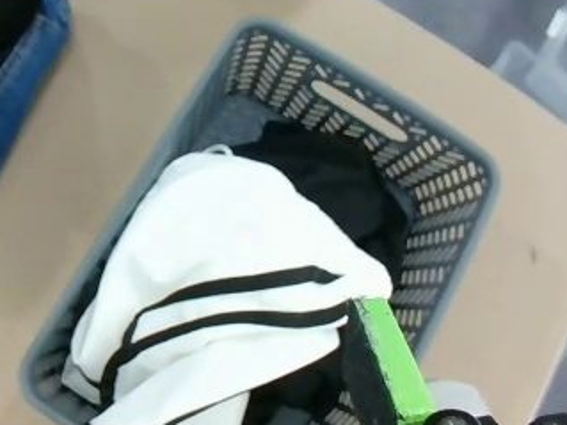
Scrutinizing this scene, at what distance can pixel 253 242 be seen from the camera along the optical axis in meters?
0.380

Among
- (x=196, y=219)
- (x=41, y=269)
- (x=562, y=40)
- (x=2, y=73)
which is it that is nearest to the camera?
(x=196, y=219)

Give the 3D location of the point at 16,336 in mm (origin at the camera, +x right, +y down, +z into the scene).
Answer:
(-212, 104, 485)

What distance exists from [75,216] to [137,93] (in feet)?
0.388

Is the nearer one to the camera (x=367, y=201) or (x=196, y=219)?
(x=196, y=219)

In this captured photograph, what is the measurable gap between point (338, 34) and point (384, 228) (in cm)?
20.0

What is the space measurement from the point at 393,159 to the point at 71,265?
0.277 meters

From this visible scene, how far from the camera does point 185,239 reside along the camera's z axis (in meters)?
0.394

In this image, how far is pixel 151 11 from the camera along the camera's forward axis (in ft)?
1.807

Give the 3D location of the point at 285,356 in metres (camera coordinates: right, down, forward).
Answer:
(0.002, 0.078, 0.347)

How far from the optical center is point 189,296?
0.371 m

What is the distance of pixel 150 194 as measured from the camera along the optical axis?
0.420 metres

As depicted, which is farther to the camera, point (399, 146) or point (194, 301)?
point (399, 146)

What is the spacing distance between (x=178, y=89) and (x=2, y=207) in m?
0.181

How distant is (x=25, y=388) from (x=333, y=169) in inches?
10.54

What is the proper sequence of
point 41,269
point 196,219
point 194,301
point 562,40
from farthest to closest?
1. point 562,40
2. point 41,269
3. point 196,219
4. point 194,301

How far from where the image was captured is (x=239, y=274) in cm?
36.6

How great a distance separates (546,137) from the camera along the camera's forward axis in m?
0.619

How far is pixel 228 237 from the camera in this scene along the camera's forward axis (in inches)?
15.21

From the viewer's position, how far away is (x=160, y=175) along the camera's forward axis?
436 millimetres

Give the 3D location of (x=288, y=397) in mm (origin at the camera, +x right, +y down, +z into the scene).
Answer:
(6, 137, 468)

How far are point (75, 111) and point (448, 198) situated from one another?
319 millimetres

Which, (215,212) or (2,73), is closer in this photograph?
(215,212)
